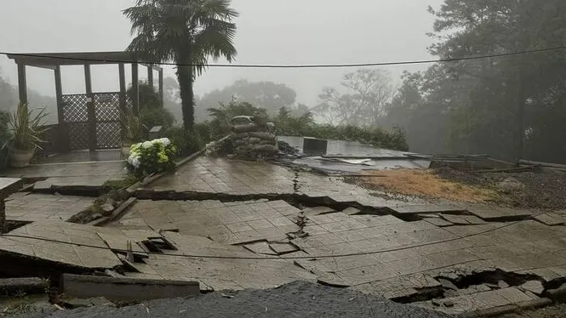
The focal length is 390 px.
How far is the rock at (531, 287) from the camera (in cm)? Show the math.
Opposite edges: (520, 284), (543, 292)
True span ≈ 19.3 cm
Span in the image = √((543 - 520)² + (292 - 284)²) = 24 px
Depth = focal length · true span / span in the image = 390 · 19.3 / 24 = 313.6 cm
